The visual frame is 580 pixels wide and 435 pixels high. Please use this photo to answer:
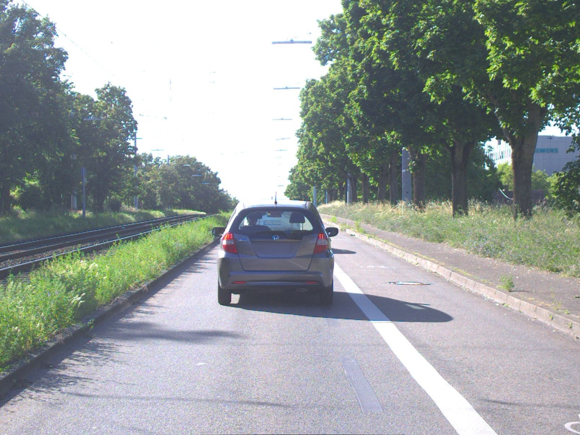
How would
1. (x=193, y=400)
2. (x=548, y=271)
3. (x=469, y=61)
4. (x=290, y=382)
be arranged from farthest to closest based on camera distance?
(x=469, y=61), (x=548, y=271), (x=290, y=382), (x=193, y=400)

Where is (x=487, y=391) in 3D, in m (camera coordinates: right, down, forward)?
(1.57, 1.37, 9.88)

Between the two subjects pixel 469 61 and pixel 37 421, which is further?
pixel 469 61

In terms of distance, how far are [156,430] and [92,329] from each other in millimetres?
5422

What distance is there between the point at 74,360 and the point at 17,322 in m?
0.93

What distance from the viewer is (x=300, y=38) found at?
162 feet

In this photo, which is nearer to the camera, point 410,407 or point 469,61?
point 410,407

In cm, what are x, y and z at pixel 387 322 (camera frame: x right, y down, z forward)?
(121, 128, 1535)

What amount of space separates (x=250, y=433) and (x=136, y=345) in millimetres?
4893

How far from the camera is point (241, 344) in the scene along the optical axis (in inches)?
501

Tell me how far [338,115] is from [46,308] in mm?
58252

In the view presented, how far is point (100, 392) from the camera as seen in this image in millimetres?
9682

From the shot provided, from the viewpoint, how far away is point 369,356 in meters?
11.9

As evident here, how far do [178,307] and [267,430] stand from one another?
930 centimetres

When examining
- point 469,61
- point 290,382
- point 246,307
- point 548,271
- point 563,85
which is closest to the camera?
point 290,382

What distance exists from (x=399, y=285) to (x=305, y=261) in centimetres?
530

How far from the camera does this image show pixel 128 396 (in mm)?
9412

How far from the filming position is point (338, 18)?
6931cm

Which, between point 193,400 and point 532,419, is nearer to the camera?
point 532,419

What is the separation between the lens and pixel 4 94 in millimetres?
65221

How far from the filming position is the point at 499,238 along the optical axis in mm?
29849

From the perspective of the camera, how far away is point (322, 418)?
859 centimetres

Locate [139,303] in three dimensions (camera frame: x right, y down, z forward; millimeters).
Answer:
(-2139, 1218, 17702)
